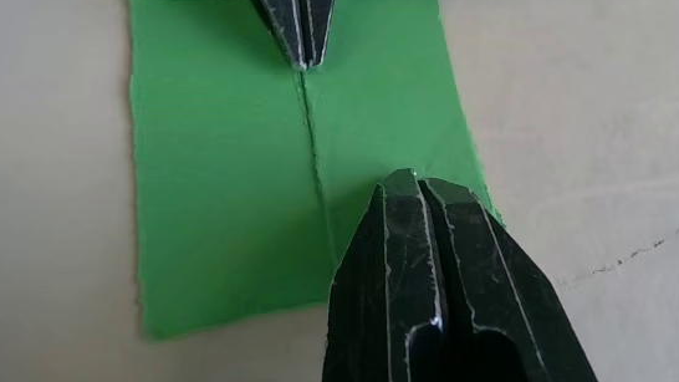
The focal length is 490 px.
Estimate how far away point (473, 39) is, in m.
0.125
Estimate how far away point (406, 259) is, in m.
0.066
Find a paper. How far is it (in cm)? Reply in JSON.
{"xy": [264, 158], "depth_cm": 10.3}
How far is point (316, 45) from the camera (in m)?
0.107
